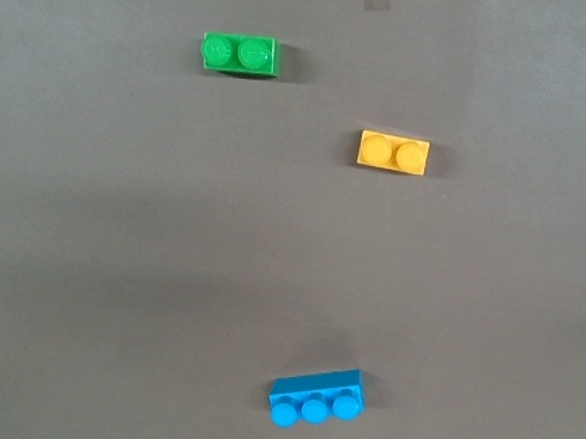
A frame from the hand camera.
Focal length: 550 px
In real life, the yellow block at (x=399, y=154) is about 59 mm long.
